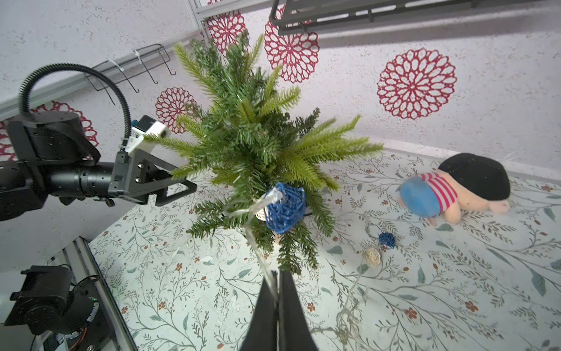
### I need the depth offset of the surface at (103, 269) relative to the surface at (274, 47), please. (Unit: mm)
Roughly -136 millimeters.

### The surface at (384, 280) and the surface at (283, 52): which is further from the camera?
The surface at (283, 52) is deeper.

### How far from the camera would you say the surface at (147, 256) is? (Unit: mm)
529 millimeters or so.

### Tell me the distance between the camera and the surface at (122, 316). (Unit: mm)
It's roughly 431 millimeters from the lens.

